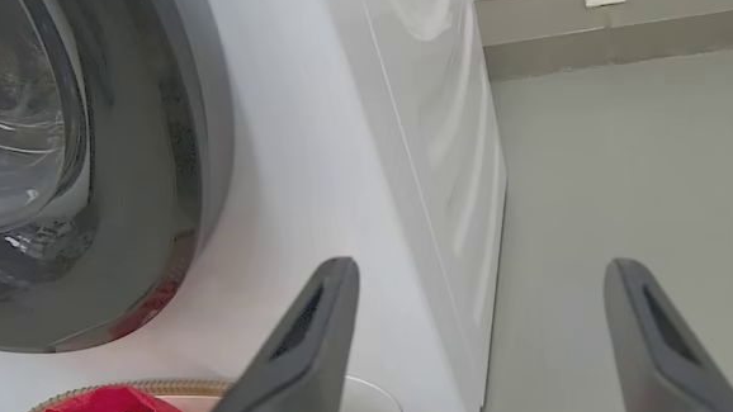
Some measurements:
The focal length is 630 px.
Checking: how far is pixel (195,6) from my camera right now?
About 0.347 m.
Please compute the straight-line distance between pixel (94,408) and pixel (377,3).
About 0.369 m.
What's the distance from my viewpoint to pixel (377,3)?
About 0.408 m.
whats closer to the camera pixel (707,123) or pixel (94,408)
Pixel (94,408).
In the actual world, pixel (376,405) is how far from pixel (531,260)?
About 0.320 m.
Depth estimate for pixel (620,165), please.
About 0.887 m.
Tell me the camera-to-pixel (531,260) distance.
About 0.767 m.
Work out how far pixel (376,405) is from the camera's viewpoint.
About 0.540 m.
